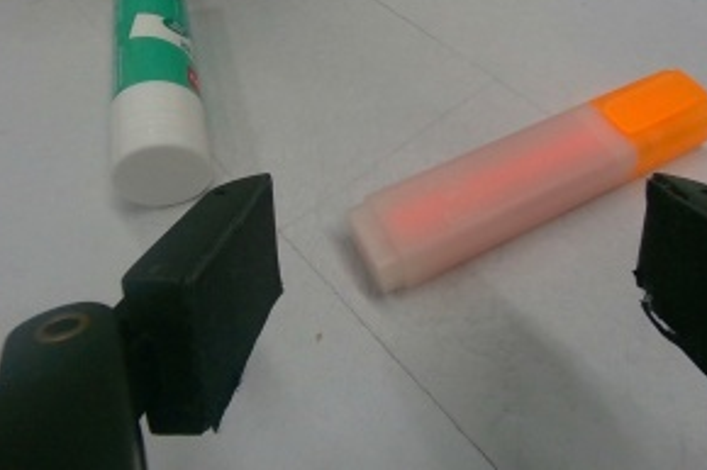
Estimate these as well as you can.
**Does the highlighter @ (457, 208) stretch wider than 10 millimeters?**
yes

